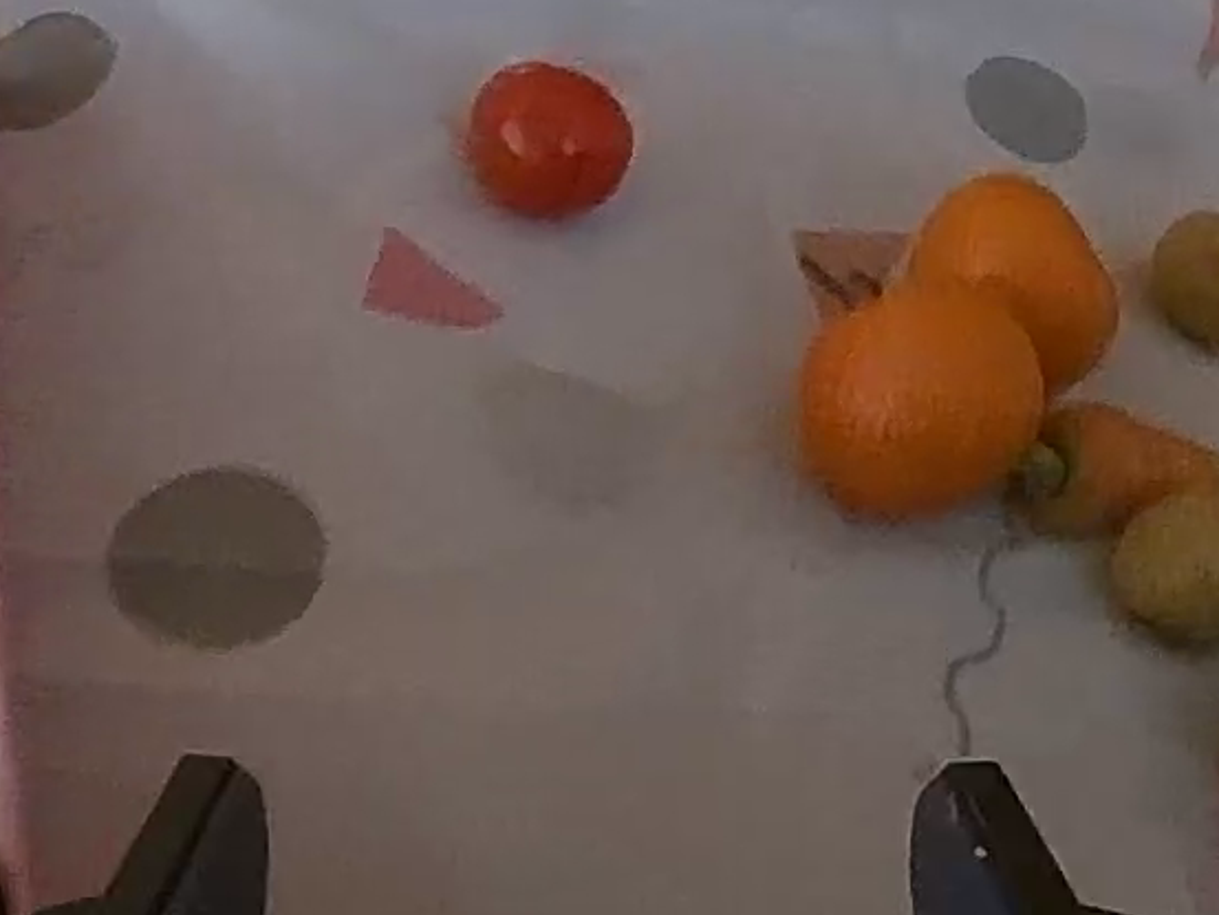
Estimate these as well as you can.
How about the tomato, does it exceed 15 mm across?
A: Yes B: No
A
Report the depth value at the brownish round fruit at x=1213, y=285.
A: 250 mm B: 94 mm C: 408 mm D: 153 mm
A
What depth does the camera see the tomato at?
A: 495 mm B: 230 mm C: 107 mm
B
